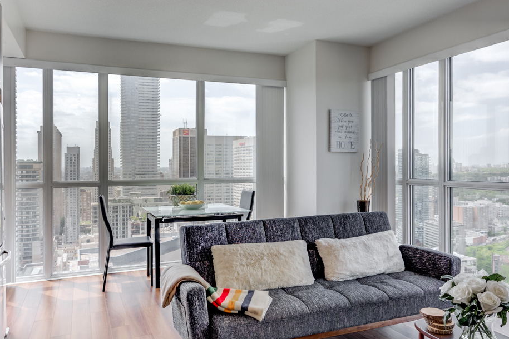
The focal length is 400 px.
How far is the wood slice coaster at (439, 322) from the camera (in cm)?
190.3
